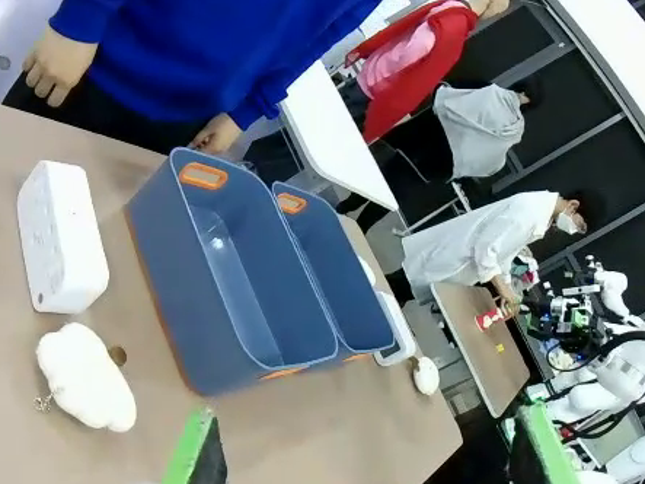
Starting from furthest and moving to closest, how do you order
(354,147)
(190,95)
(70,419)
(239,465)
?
(354,147) > (190,95) > (239,465) > (70,419)

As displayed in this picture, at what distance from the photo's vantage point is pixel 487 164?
2947 millimetres

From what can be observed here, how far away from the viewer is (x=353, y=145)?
1701 mm

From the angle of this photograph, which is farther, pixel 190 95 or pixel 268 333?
pixel 190 95

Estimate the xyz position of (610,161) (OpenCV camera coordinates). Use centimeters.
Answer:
(210.4, -63.1, 346.8)

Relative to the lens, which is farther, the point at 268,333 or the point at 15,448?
the point at 268,333

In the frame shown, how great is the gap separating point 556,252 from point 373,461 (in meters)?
3.492

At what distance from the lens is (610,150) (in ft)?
11.347

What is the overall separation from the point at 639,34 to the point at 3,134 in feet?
13.256

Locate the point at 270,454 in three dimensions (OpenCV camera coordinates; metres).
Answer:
(-0.065, 0.245, 0.581)

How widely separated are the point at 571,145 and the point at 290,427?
361.5 cm

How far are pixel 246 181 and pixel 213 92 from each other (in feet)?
0.626

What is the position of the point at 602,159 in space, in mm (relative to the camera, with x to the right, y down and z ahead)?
(2043, -641, 3496)

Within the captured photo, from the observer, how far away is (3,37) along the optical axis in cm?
166.8

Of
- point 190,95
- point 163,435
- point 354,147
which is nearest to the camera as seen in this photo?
point 163,435

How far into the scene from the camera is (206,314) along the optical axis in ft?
1.698

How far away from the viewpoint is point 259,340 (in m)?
0.675

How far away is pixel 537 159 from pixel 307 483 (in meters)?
3.612

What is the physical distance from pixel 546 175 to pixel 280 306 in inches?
137.79

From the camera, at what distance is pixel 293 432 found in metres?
0.639

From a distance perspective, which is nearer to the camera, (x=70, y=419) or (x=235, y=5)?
(x=70, y=419)

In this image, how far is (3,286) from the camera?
1.339 feet

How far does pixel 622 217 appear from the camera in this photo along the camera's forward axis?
343.2 cm
